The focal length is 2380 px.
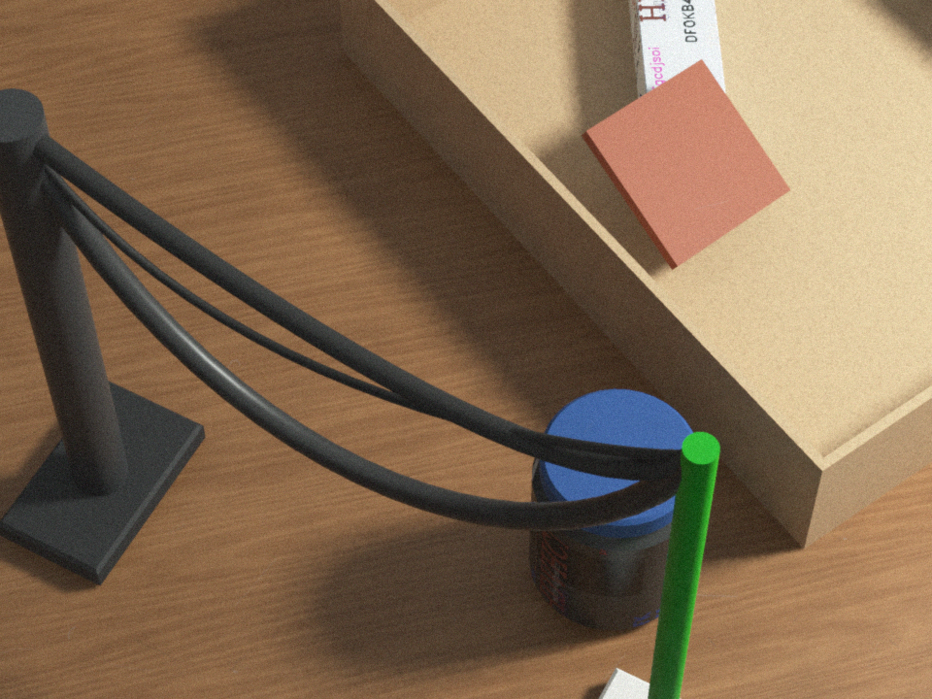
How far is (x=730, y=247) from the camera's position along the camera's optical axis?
1.271m

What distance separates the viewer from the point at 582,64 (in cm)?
134.2

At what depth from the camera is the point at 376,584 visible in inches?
45.76

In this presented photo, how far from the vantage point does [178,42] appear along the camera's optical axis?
1.357 metres

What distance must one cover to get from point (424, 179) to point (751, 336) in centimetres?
20.2

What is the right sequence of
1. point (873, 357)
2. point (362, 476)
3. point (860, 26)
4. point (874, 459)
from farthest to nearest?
1. point (860, 26)
2. point (873, 357)
3. point (874, 459)
4. point (362, 476)

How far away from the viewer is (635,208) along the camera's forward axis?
1223 mm

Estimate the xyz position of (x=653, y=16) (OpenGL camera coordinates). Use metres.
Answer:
(0.104, 0.183, -1.311)

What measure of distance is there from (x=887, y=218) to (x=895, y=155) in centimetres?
4.4

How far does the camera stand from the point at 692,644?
45.03 inches

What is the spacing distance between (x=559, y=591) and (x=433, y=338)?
17.7 centimetres

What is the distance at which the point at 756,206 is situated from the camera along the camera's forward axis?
1246 millimetres

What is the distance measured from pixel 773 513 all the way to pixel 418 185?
0.273 m

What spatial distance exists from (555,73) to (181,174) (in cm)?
21.8

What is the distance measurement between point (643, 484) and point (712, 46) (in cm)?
44.3

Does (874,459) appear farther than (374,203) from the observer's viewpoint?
No

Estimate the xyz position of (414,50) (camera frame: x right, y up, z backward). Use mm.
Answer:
(-28, 159, -1265)

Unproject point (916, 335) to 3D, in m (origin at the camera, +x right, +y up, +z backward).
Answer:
(0.235, 0.007, -1.239)

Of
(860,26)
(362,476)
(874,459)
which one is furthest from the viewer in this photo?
(860,26)

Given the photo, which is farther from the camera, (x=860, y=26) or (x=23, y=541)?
(x=860, y=26)

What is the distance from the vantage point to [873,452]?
113.6 centimetres

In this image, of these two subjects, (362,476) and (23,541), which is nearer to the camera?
(362,476)

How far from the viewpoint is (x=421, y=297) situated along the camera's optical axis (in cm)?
125.7
